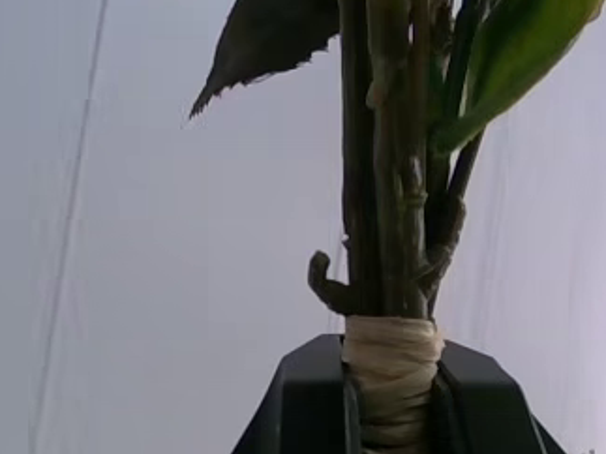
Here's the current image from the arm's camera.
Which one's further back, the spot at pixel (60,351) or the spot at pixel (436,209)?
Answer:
the spot at pixel (60,351)
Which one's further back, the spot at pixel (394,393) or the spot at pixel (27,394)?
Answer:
the spot at pixel (27,394)
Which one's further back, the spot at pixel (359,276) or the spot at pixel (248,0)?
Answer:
the spot at pixel (248,0)
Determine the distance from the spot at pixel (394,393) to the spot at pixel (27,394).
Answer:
56.4 cm
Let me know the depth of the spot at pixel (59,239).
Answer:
59.4 cm
